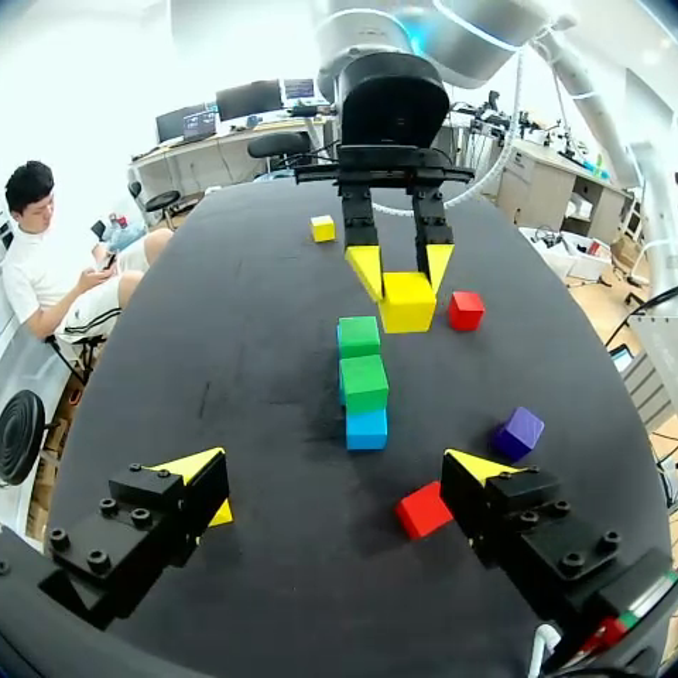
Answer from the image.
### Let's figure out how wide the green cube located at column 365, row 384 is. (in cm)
3.0

